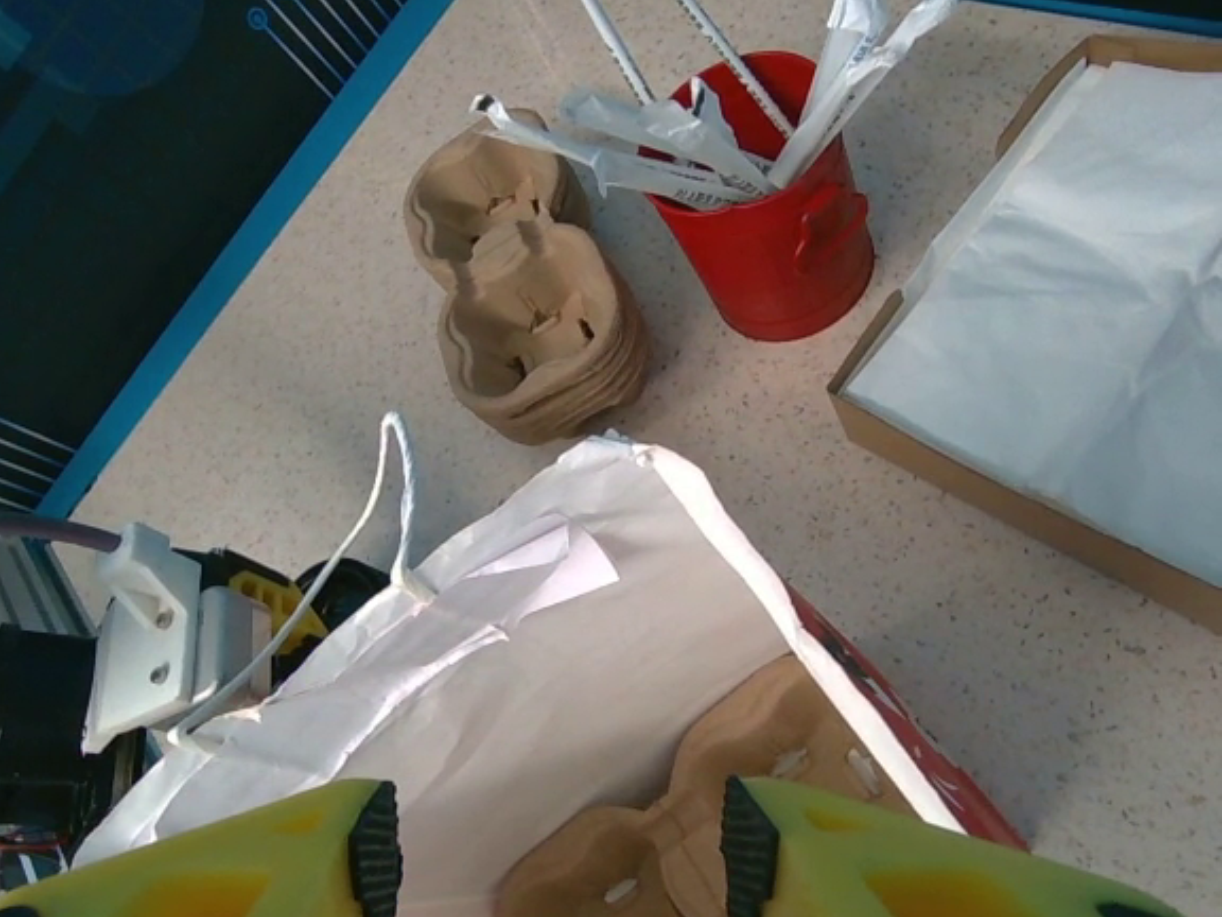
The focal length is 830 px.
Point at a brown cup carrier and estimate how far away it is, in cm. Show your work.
Pixel: (497, 234)
Opposite edges: (439, 323), (596, 247)
Apparent size = √((596 − 439)² + (323 − 247)²) = 174 px
Real size ≈ 10.1 cm
Distance = focal length × real size ÷ apparent size = 830 × 10.1 ÷ 174 = 48.2 cm
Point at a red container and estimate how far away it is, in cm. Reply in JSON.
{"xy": [781, 262], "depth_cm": 40.2}
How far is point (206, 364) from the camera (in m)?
0.738
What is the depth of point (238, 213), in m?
0.801
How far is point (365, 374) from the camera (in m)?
0.629
